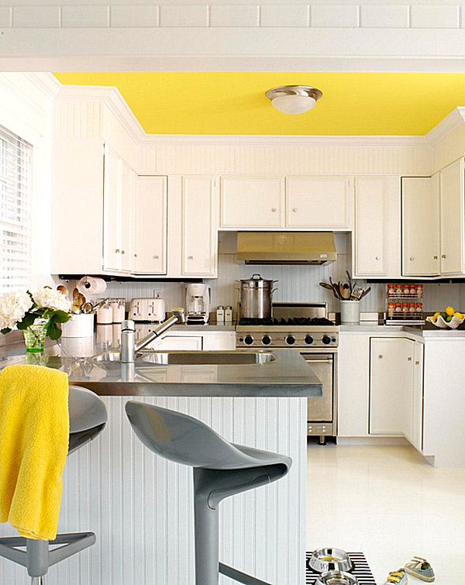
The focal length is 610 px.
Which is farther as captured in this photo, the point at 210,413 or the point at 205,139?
the point at 205,139

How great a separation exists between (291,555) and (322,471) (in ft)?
6.89

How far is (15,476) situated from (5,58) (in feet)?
4.77

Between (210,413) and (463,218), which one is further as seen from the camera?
(463,218)

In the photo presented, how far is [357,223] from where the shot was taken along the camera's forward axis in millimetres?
5133

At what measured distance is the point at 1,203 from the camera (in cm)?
342

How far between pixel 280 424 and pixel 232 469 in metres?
0.52

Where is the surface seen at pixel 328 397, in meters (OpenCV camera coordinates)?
(0.76, 0.83, 4.83)

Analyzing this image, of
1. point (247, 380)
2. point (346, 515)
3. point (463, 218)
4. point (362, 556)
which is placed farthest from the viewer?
point (463, 218)

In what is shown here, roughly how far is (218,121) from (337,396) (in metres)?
2.33

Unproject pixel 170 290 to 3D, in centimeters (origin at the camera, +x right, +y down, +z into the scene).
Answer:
(-55, -2, 549)

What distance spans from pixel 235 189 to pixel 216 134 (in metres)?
0.48

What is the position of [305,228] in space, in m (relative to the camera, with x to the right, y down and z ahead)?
(0.62, -0.54, 5.15)

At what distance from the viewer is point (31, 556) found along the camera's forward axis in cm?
179

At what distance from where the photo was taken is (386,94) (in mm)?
3959

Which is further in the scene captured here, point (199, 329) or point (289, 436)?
point (199, 329)

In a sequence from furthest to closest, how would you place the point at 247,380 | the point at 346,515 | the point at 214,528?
1. the point at 346,515
2. the point at 247,380
3. the point at 214,528

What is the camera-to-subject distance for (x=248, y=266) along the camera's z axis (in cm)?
551

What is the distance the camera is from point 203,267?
516cm

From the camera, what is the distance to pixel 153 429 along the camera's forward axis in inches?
63.9

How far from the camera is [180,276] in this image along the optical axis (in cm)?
518

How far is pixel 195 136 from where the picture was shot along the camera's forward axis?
16.8ft

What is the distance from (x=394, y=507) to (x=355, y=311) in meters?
2.04
